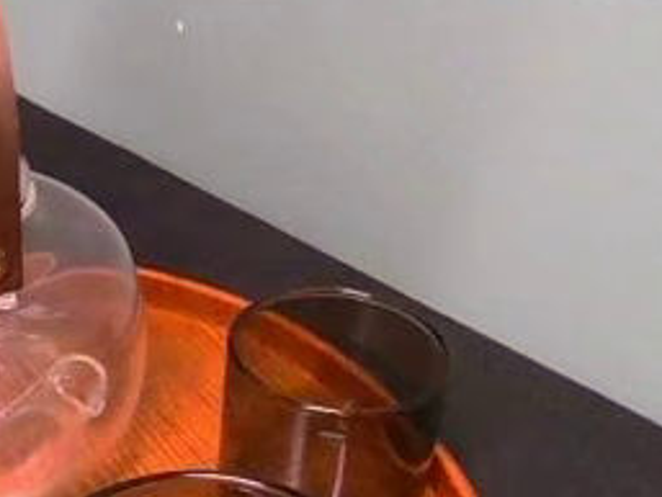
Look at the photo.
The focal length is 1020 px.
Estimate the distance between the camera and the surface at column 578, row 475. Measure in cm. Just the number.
36.5

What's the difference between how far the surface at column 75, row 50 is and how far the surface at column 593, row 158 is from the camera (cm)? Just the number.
20.2

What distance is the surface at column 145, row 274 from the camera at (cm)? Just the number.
41.9

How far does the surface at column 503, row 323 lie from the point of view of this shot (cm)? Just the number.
44.9

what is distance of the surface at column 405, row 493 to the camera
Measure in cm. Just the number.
30.2

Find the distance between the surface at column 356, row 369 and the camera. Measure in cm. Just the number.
33.0

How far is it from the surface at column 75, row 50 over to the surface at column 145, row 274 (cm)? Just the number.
23.8

